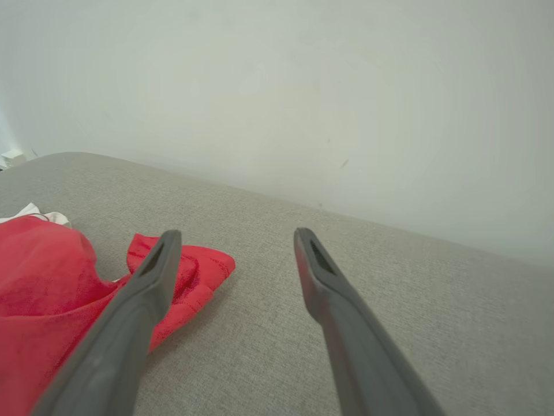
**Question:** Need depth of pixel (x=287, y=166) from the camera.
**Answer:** I'd say 54.8 cm.

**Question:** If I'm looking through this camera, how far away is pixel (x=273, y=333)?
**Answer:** That's 20.5 cm.

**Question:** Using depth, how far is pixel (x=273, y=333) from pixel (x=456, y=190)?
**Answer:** ~39.3 cm

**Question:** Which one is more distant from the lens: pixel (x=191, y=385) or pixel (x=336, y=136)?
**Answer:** Pixel (x=336, y=136).

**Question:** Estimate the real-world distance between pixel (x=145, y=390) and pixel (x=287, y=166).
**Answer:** Just about 44.2 cm.

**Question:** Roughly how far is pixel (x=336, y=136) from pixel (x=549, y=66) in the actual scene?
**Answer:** That's roughly 26.2 cm.

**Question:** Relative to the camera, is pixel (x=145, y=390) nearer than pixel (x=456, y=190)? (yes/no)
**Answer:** yes

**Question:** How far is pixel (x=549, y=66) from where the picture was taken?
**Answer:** Depth: 35.8 cm.

